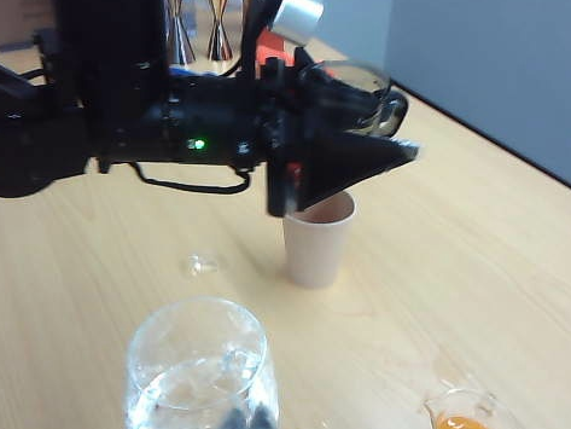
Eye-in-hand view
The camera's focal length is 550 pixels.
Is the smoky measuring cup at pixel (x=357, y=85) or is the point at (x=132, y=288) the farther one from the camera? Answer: point at (x=132, y=288)
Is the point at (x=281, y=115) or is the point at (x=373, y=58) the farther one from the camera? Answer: point at (x=373, y=58)
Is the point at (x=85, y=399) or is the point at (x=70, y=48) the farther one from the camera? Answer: point at (x=85, y=399)
